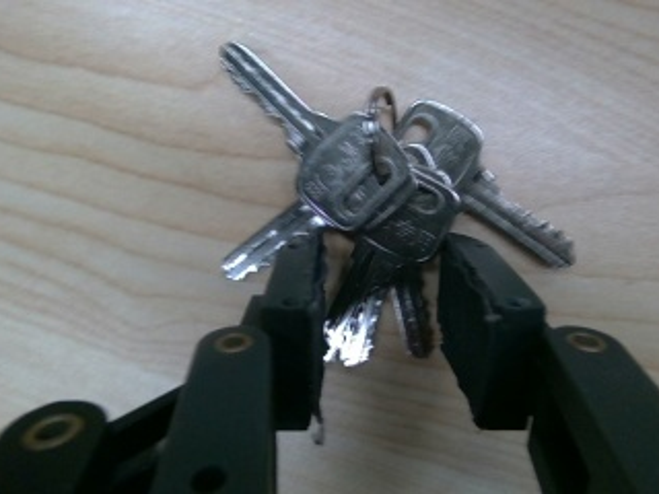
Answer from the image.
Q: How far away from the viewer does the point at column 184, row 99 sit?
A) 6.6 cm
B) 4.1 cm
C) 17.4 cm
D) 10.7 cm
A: D
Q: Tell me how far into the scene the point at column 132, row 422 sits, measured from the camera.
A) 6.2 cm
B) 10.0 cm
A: A
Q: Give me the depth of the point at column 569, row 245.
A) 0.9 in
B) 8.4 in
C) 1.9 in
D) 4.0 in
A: D
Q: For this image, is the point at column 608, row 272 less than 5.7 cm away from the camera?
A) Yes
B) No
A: B
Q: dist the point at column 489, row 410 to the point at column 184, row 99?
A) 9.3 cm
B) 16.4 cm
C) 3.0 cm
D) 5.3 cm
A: A
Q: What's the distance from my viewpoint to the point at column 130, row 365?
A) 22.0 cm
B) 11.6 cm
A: B
